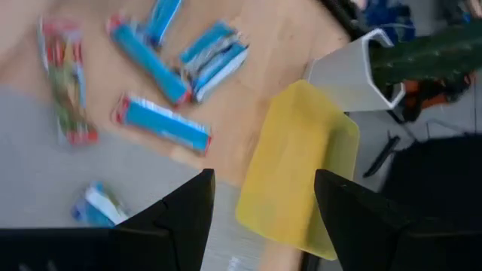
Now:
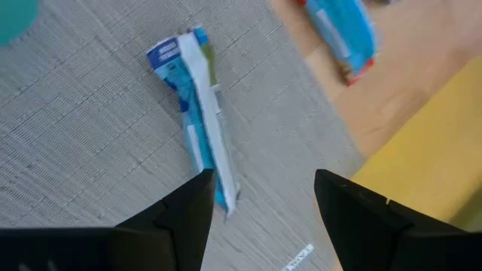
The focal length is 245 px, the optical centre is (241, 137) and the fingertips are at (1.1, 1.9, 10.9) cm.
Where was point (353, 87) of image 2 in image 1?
[208, 154]
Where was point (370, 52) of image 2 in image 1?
[204, 136]
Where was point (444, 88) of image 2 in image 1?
[264, 125]
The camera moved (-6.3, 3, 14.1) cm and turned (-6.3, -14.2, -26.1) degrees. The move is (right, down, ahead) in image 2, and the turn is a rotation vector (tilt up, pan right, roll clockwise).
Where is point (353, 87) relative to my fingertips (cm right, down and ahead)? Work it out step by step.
Match in image 1: (208, 154)
Lens distortion: small
With the camera's turn undone = (208, 154) rotated by (6.3, 14.2, 26.1) degrees = (269, 125)
Disparity in x = 269 - 353 = -84 px
Pixels from centre = 269 - 241 = 28 px
Depth = (focal length * move right - pixels from centre * move ahead) / disparity = (245 * (-6.3) - 28 * 14.1) / (-84) = (-1543.5 - 394.8) / (-84) = -1938.3 / (-84) = 23.1 cm
Right of the camera = (x - centre x) * depth / focal length = (353 - 241) * 23.1 / 245 = 10.6 cm
Down from the camera = (y - centre y) * depth / focal length = (87 - 137) * 23.1 / 245 = -4.7 cm
From the fingertips = (right, down, depth) - fingertips = (10.6, -4.7, 23.1) - (1.1, 1.9, 10.9) = (9.5, -6.6, 12.2) cm
If I closed now, would that point be between the fingertips? no
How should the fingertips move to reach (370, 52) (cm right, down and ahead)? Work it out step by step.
Match in image 1: (204, 136)
Lens distortion: small
With the camera's turn undone = (204, 136) rotated by (6.3, 14.2, 26.1) degrees = (273, 107)
Disparity in x = 273 - 370 = -97 px
Pixels from centre = 273 - 241 = 32 px
Depth = (focal length * move right - pixels from centre * move ahead) / disparity = (245 * (-6.3) - 32 * 14.1) / (-97) = (-1543.5 - 451.2) / (-97) = -1994.7 / (-97) = 20.6 cm
Right of the camera = (x - centre x) * depth / focal length = (370 - 241) * 20.6 / 245 = 10.8 cm
Down from the camera = (y - centre y) * depth / focal length = (52 - 137) * 20.6 / 245 = -7.1 cm
From the fingertips = (right, down, depth) - fingertips = (10.8, -7.1, 20.6) - (1.1, 1.9, 10.9) = (9.7, -9.0, 9.7) cm
If I closed now, would that point be between the fingertips? no
